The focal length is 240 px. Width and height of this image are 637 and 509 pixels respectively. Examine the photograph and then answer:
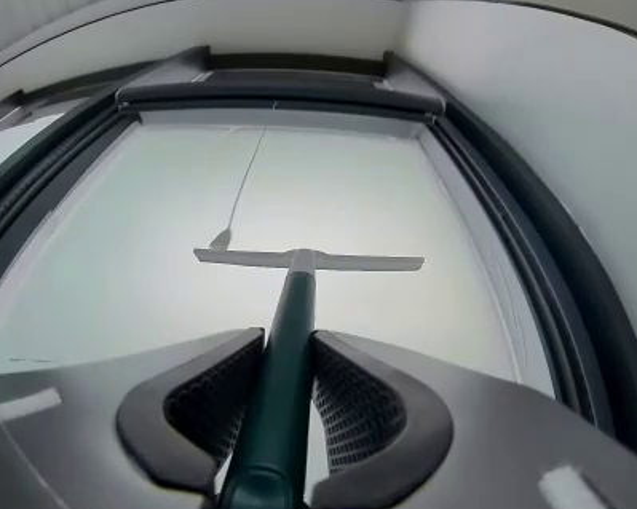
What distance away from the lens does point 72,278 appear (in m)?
0.242

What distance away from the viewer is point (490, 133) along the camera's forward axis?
365 mm

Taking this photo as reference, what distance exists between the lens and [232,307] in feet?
0.860

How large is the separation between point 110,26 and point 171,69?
0.748m

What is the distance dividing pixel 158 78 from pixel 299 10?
2.278 feet

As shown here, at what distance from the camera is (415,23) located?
0.618 m

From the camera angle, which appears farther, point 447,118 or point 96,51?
point 96,51

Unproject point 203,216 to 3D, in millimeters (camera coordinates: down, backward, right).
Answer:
(-55, -337, -173)

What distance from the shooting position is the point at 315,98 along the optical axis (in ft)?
1.448

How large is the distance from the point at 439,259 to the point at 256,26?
1.210 m

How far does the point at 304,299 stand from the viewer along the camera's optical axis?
130 millimetres

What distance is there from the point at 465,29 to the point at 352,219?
560 millimetres

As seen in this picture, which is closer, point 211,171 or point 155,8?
point 211,171

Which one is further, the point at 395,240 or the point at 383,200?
the point at 383,200

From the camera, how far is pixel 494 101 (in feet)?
1.202

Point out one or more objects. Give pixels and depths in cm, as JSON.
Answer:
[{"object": "handle", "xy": [280, 375], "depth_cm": 9.6}, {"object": "blade", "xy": [310, 260], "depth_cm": 16.5}]

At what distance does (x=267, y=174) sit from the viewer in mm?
410

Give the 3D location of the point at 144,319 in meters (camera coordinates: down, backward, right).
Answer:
(0.080, -0.236, -0.194)
